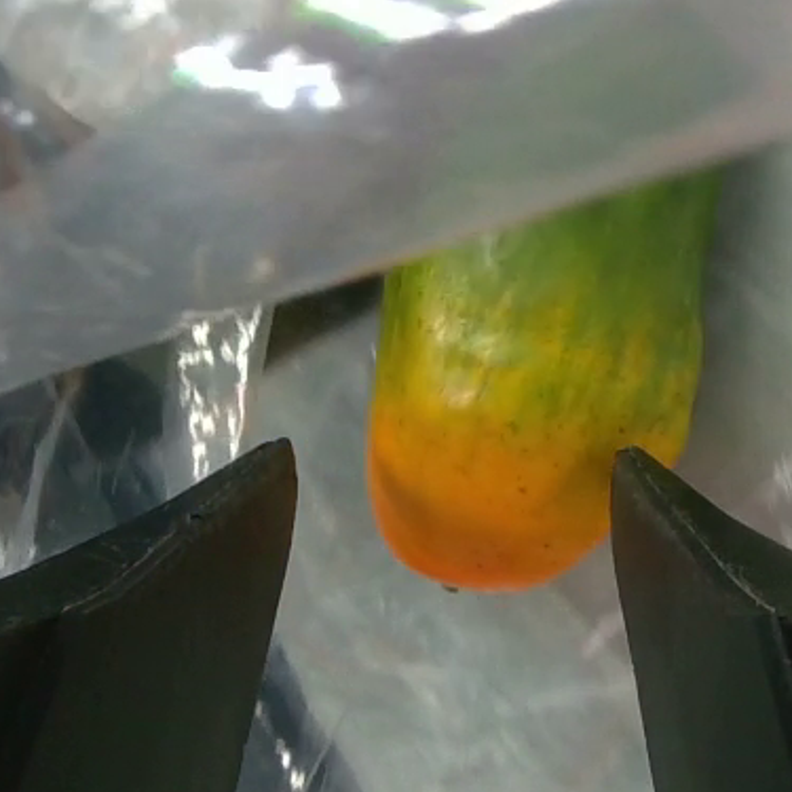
1. Set the gripper width for the fruit at pixel x=537, y=351: how wide is it?
A. 13 centimeters
B. 6 centimeters
C. 29 centimeters
D. 3 centimeters
B
